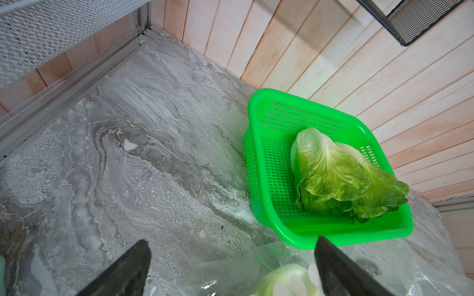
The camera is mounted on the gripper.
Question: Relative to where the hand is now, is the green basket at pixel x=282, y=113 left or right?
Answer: right

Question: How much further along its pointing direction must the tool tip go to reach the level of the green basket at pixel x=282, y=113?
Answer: 29cm

